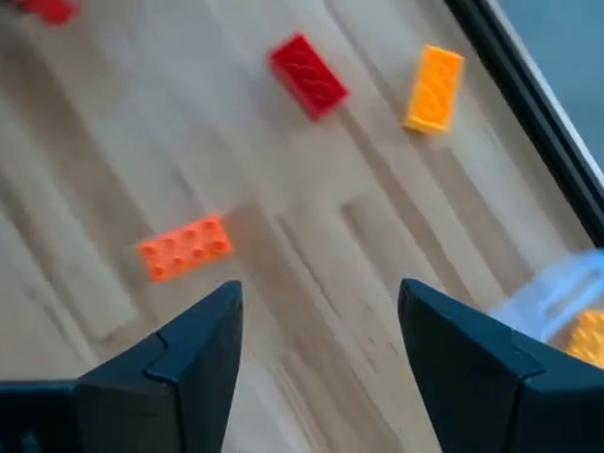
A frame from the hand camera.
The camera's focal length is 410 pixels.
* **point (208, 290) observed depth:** 32.2 centimetres
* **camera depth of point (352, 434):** 33.4 centimetres
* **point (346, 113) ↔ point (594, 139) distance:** 99.8 centimetres
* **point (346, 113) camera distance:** 34.7 centimetres
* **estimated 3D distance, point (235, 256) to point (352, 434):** 17.5 centimetres
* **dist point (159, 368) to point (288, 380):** 28.6 centimetres
